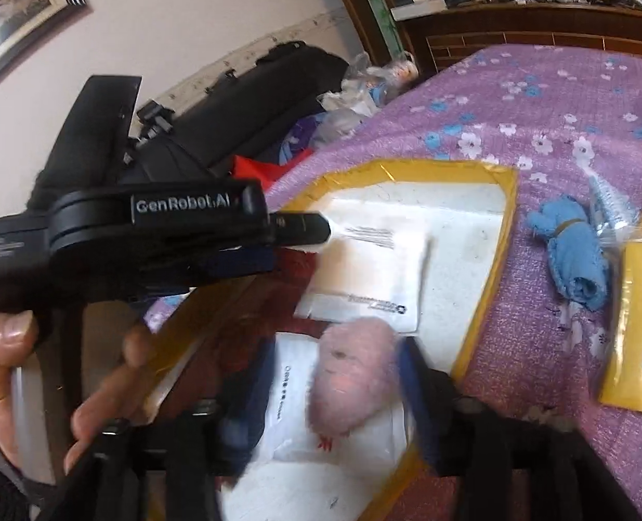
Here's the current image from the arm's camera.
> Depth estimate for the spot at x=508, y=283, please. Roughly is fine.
7 in.
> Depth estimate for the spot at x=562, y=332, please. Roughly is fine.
5 in.
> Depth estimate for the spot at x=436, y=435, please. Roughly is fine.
3 in.
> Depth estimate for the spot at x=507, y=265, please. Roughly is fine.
7 in.
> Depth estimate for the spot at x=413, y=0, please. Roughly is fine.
39 in.
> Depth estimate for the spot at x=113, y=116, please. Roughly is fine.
4 in.
